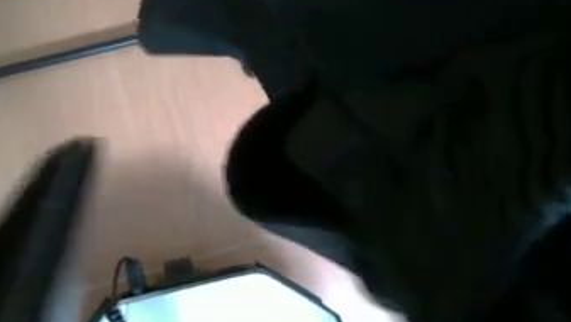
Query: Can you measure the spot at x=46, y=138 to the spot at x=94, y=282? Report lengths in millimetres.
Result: approximately 292 mm
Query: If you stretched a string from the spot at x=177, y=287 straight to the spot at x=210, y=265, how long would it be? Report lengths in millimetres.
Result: approximately 269 mm
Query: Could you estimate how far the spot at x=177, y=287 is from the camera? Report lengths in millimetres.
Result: approximately 813 mm
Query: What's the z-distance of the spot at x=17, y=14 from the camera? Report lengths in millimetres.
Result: approximately 994 mm
